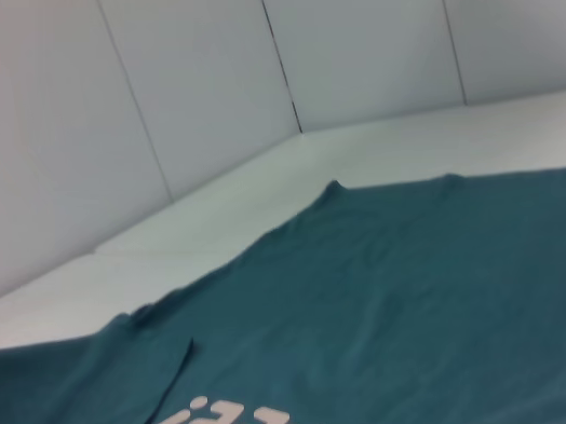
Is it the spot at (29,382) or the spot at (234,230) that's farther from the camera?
The spot at (234,230)
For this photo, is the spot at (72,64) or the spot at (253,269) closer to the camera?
The spot at (253,269)
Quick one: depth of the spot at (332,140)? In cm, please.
~128.1 cm
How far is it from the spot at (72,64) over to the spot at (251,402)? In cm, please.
~76.6 cm
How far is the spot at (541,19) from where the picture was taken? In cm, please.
~105.8 cm
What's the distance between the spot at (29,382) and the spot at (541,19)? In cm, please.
~91.6 cm
